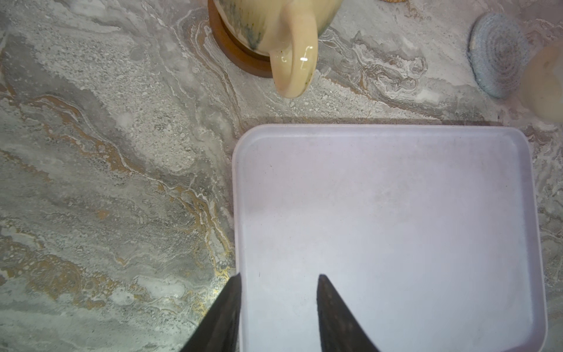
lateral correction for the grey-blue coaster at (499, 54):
right
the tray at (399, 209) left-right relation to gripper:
right
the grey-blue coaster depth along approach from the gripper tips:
0.240 meters
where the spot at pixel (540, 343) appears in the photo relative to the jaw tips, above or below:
below
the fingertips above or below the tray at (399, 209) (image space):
below
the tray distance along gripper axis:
0.118 meters
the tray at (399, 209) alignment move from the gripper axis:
0.135 meters to the right, 0.047 meters down
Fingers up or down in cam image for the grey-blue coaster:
up
